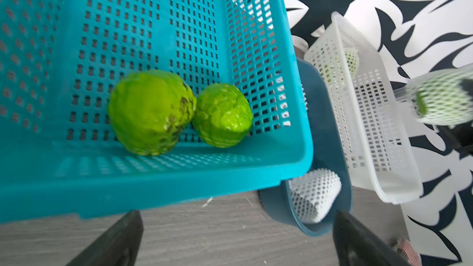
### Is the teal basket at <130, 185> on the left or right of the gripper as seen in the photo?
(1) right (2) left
(2)

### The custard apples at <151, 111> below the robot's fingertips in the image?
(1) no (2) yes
(1)

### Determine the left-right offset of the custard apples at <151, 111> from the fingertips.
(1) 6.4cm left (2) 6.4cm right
(1)

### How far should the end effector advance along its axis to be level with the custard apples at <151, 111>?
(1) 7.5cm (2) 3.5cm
(1)

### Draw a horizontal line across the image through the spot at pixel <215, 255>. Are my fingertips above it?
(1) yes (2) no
(1)

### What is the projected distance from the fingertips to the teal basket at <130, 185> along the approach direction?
1.2cm

